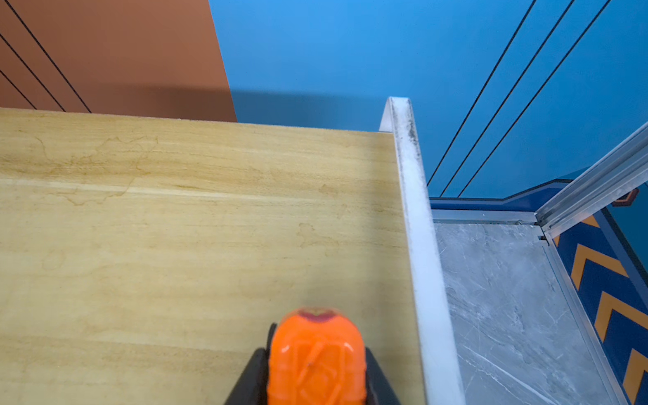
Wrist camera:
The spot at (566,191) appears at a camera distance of 53 centimetres.
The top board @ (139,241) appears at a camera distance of 13 centimetres.
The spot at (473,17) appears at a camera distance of 29 centimetres.
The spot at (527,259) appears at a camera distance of 52 centimetres.
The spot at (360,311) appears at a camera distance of 12 centimetres.
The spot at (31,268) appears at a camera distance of 12 centimetres.
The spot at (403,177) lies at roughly 13 centimetres from the camera.
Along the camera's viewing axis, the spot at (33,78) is 33 centimetres out.
